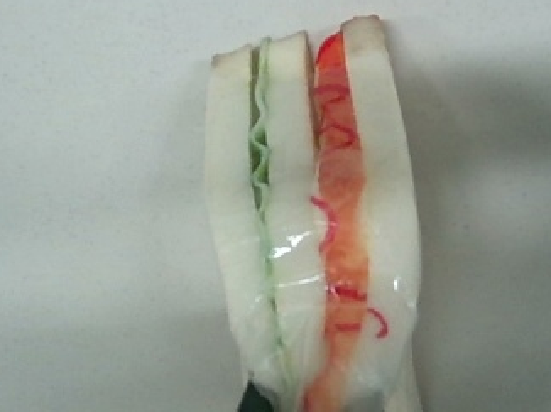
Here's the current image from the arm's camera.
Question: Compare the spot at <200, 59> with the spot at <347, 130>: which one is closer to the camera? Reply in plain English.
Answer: The nearer to the camera, of the spot at <200, 59> and the spot at <347, 130>, is the spot at <347, 130>.

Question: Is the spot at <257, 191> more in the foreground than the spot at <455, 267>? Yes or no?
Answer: yes

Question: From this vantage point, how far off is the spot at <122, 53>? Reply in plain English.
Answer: Along the camera's viewing axis, the spot at <122, 53> is 199mm out.

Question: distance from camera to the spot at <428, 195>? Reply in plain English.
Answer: Along the camera's viewing axis, the spot at <428, 195> is 198mm out.

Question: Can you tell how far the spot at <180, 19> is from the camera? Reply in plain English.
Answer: The camera depth at the spot at <180, 19> is 193mm.

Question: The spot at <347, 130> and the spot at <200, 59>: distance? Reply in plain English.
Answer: The real-world distance between the spot at <347, 130> and the spot at <200, 59> is approximately 58mm.

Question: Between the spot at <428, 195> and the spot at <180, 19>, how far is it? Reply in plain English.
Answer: As the crow flies, the spot at <180, 19> to the spot at <428, 195> is 90mm.

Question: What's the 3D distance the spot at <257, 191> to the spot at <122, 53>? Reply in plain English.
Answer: The direct distance between the spot at <257, 191> and the spot at <122, 53> works out to 71mm.

